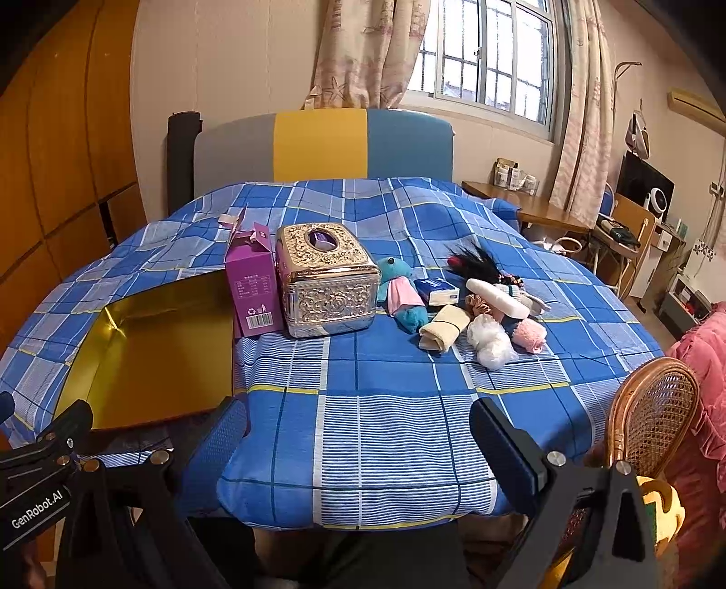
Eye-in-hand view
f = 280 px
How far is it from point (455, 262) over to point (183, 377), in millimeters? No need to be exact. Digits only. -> 510
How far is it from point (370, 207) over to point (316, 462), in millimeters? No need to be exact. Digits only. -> 779
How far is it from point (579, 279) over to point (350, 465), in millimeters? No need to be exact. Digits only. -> 746
